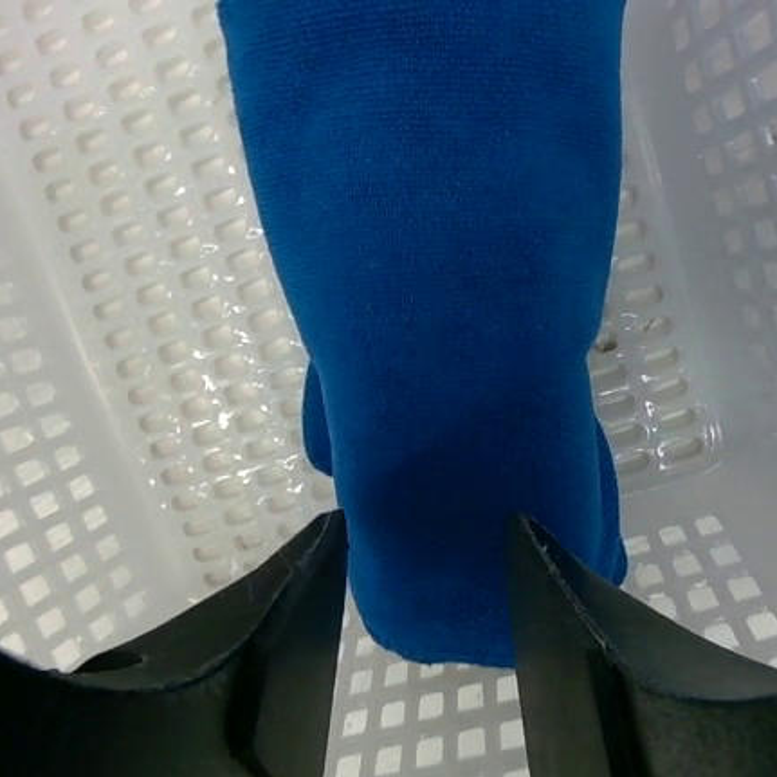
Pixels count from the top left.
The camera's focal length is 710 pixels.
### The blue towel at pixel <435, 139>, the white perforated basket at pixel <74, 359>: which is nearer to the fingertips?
blue towel

